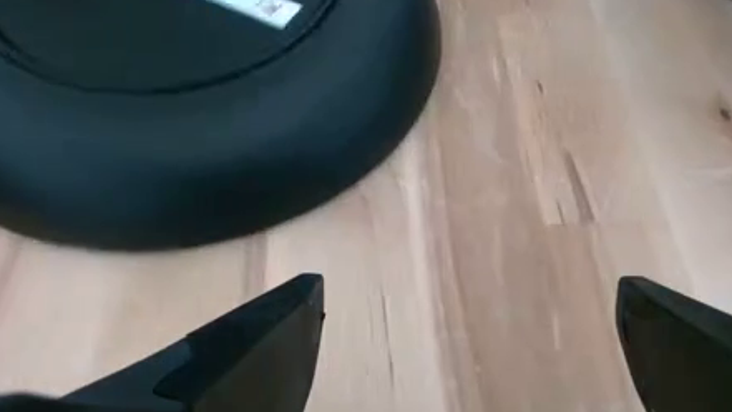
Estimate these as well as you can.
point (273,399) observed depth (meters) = 0.081
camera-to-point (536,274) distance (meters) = 0.160
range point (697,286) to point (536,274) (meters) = 0.051
